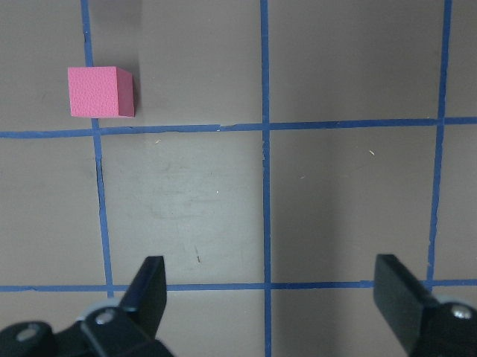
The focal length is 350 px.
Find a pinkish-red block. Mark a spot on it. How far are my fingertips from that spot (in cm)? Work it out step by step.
Where the fingertips would meet: at (269, 262), depth ~ 15.9 cm
Pinkish-red block: at (100, 89), depth ~ 42.6 cm
Ahead = object depth - fingertip depth = 42.6 - 15.9 = 26.7 cm
Right of the fingertips ~ -18.8 cm
Down from the fingertips ~ -14.7 cm
Total distance = sqrt(ahead**2 + right**2 + down**2) = sqrt(26.7**2 + (-18.8)**2 + (-14.7)**2) = 35.8 cm
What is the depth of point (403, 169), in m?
0.49
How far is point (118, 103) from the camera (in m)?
0.43
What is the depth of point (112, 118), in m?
0.49
